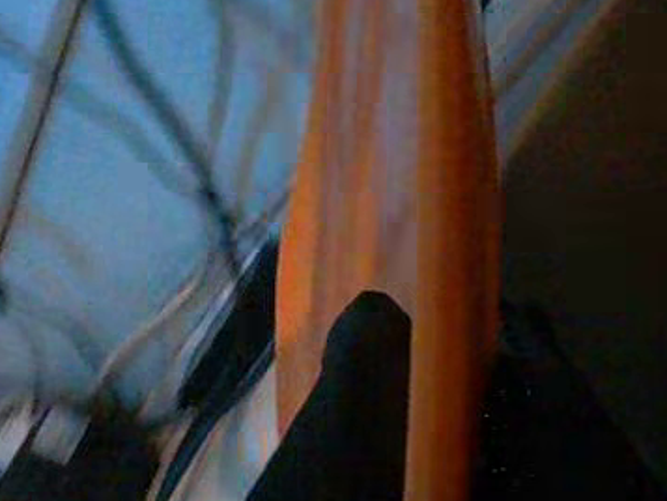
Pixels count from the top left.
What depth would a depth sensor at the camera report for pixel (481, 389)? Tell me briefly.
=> Roughly 0.069 meters.
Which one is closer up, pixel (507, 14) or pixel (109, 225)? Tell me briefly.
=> Pixel (507, 14) is in front.
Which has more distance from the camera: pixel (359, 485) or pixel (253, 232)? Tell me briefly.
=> Pixel (253, 232) is more distant.
